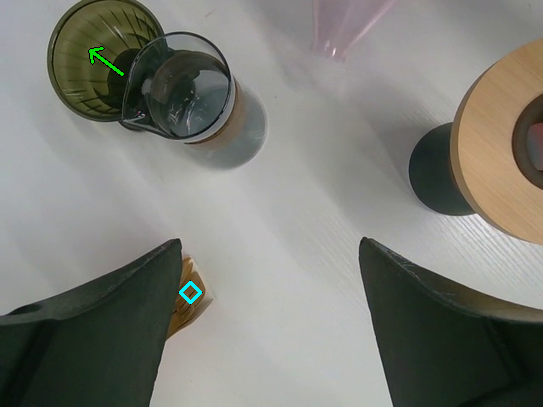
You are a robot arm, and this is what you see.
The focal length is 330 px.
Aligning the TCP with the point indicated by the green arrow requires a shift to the left.
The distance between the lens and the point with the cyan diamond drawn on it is 31.7 cm.
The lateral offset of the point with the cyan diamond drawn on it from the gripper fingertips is 7.8 cm left.
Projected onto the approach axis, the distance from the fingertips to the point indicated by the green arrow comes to 21.6 cm.
